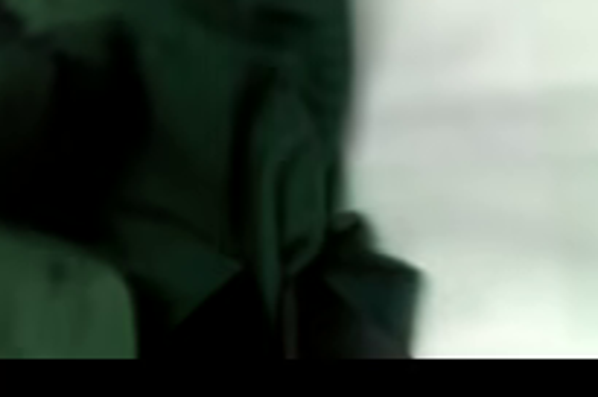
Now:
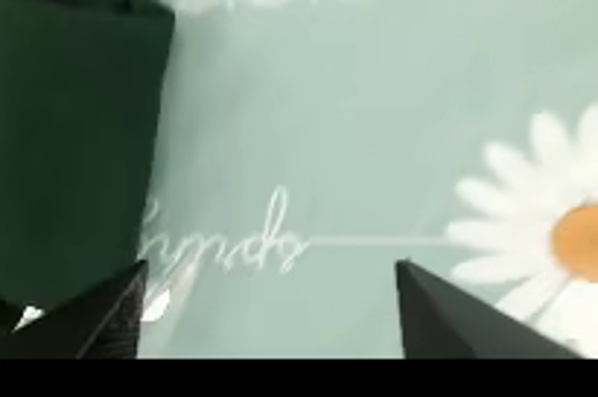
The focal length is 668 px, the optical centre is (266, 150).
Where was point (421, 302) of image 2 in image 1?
on the gripper
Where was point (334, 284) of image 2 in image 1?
out of view
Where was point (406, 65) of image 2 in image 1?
out of view
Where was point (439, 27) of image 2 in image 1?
out of view
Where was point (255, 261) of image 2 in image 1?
out of view
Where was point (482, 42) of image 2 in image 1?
out of view
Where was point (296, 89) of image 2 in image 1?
out of view
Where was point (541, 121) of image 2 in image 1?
out of view
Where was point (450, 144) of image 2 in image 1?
out of view
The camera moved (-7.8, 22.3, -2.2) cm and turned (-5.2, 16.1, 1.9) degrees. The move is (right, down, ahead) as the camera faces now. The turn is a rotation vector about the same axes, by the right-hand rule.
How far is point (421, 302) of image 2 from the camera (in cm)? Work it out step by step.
Match in image 1: it moves with the camera, so can't triangulate
Depth by eye ≈ 17.3 cm
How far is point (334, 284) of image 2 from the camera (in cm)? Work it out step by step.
Match in image 1: out of view, so can't triangulate
Depth by eye ≈ 31.7 cm
